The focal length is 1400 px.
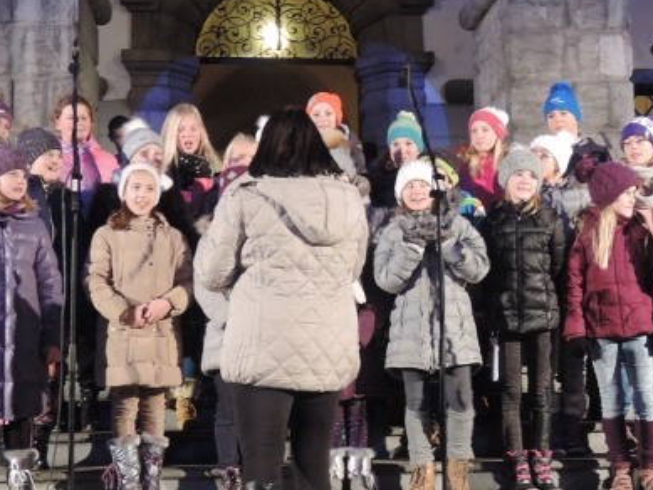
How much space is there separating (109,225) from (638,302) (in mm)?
2802

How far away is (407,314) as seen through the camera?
7.26 m

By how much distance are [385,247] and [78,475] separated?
77.5 inches

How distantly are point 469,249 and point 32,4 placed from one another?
5693mm

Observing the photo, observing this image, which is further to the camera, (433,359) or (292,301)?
(433,359)

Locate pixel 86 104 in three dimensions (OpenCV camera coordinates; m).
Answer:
(-1.39, -0.81, 8.22)

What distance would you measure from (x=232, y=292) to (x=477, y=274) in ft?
7.08

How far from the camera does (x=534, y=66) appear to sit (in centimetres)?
1181

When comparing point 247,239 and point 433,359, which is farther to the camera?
point 433,359

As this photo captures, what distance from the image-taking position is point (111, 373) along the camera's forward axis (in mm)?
7029

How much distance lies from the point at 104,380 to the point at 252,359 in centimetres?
263

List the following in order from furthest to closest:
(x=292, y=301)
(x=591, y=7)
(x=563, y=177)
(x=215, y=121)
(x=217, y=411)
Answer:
(x=215, y=121) → (x=591, y=7) → (x=563, y=177) → (x=217, y=411) → (x=292, y=301)

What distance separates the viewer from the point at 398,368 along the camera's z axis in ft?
23.7

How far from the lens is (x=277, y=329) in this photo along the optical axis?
5.11 m

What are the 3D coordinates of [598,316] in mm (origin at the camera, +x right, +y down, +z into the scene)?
(1443, 378, 7409)

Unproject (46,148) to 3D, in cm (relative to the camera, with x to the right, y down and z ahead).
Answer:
(-154, -53, 777)

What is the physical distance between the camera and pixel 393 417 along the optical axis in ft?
27.7

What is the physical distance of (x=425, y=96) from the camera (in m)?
15.9

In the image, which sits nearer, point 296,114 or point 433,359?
point 296,114

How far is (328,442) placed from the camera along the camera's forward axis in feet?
17.5

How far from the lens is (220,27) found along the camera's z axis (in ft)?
55.5

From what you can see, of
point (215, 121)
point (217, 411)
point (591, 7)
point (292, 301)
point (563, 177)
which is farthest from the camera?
point (215, 121)

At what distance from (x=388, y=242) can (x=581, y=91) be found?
5056 mm
